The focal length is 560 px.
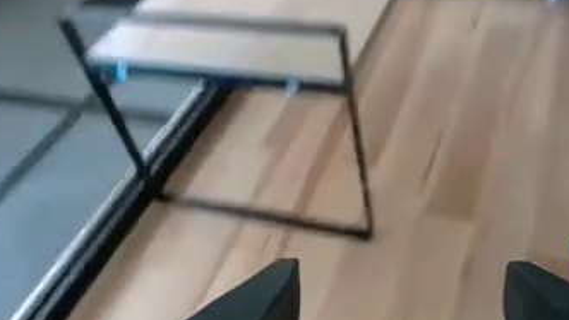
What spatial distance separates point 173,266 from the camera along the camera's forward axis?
1.475 ft

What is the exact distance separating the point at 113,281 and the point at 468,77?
37.6 centimetres

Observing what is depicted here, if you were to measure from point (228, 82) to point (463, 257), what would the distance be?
0.207m

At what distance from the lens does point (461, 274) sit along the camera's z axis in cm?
38.3

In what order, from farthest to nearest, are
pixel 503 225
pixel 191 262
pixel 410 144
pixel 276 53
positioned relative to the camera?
1. pixel 410 144
2. pixel 191 262
3. pixel 503 225
4. pixel 276 53

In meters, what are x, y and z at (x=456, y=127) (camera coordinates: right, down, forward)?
(0.158, -0.030, 0.496)

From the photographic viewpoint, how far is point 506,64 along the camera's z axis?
0.549 meters

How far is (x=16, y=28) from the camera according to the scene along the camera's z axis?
2.937 meters

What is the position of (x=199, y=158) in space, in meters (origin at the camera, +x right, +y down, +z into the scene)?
(-0.078, -0.001, 0.541)

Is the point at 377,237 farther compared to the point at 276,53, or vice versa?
the point at 377,237

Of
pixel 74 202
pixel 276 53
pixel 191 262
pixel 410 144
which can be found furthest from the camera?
pixel 74 202

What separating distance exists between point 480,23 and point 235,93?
11.21 inches

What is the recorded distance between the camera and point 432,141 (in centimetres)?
49.1

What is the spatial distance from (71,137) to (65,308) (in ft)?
6.026

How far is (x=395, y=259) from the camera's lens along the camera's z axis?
40.5 centimetres

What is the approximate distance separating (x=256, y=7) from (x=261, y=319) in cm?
35.8

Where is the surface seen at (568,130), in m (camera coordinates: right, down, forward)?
(0.250, -0.026, 0.463)

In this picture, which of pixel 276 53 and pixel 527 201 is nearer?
pixel 276 53

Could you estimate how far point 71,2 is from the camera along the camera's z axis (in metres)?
3.047

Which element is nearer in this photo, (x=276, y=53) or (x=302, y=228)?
(x=276, y=53)

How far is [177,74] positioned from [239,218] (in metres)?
0.141

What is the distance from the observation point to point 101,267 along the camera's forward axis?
1.519 feet

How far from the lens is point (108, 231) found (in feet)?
1.560
